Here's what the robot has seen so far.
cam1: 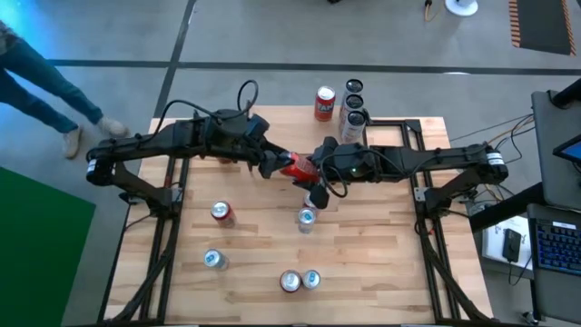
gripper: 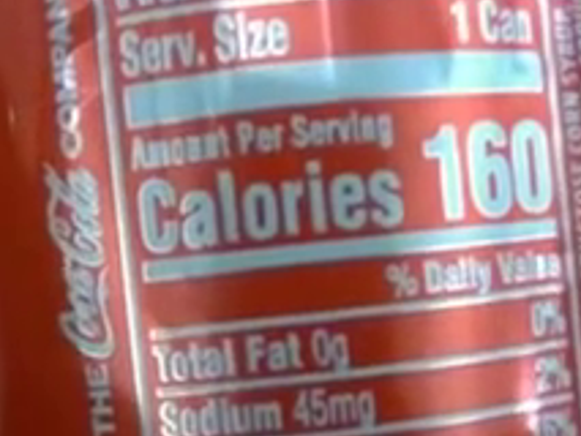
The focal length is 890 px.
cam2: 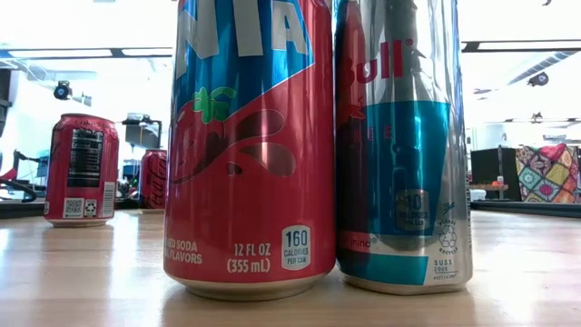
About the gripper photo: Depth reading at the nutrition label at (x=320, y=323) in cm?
I'd estimate 6.1cm.

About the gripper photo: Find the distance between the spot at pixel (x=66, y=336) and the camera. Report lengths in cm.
Estimated at 6.4cm.

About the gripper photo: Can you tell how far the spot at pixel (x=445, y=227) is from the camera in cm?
It's about 6.3cm away.

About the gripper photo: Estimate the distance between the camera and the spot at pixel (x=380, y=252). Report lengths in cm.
6.2cm.

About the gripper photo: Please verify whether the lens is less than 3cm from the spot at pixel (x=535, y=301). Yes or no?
no

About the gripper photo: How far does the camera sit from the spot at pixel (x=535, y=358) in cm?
About 6.5cm from the camera.

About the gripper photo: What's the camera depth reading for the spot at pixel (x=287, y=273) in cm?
Looks like 6.1cm.

